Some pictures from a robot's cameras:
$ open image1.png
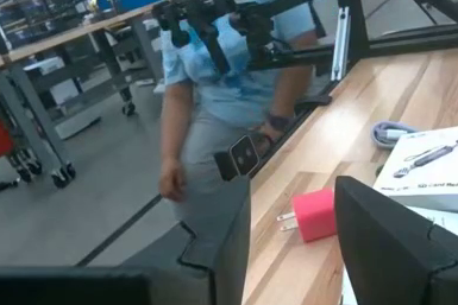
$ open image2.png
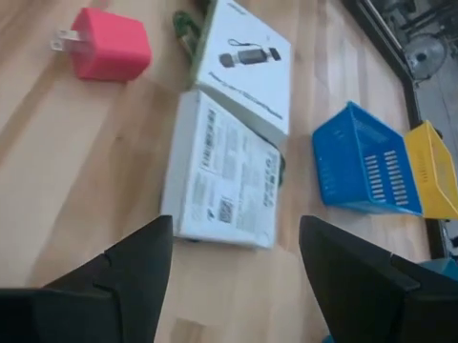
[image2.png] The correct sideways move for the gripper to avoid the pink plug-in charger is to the right.
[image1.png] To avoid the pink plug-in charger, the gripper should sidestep left.
